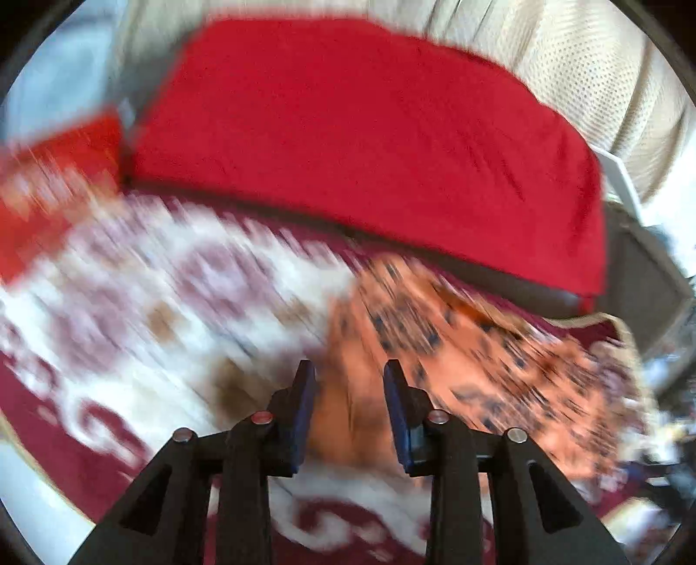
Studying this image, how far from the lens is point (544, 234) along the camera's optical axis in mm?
512

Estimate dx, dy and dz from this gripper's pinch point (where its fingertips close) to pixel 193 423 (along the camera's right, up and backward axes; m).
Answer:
(-0.133, -0.075, -0.059)

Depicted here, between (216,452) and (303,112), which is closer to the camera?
(216,452)

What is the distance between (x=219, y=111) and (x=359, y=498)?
0.68 meters

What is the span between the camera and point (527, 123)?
0.46m

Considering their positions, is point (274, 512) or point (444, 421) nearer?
point (444, 421)

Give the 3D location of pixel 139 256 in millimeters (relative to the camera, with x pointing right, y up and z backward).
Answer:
(-277, 56, -280)

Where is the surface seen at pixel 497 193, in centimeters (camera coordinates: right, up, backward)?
(33.9, 23.3, -49.4)

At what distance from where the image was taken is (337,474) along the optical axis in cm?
17.9

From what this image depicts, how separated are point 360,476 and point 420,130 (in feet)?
1.95

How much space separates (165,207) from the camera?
37.9 centimetres

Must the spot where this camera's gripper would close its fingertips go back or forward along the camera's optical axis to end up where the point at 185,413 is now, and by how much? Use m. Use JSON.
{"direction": "forward", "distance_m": 0.061}

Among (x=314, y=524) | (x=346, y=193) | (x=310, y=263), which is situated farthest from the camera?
(x=346, y=193)

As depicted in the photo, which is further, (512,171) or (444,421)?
(512,171)

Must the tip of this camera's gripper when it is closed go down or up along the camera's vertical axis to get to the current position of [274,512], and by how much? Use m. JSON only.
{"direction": "down", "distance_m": 0.121}

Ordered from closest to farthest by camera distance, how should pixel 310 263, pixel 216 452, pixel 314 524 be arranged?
pixel 216 452 → pixel 314 524 → pixel 310 263

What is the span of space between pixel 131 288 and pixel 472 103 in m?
0.74

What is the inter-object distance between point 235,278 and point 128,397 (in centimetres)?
19.6

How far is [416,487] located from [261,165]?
1.808 feet

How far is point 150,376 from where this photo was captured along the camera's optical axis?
0.644 ft

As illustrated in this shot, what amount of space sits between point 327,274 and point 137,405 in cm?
29.4

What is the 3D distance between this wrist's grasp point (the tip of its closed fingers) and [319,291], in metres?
0.23

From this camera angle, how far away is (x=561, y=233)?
51.1 centimetres

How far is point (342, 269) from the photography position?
40.0cm

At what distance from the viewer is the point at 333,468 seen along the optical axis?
0.599 feet

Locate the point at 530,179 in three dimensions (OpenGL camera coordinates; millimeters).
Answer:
(450, 289, -488)

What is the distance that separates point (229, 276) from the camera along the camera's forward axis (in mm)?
317
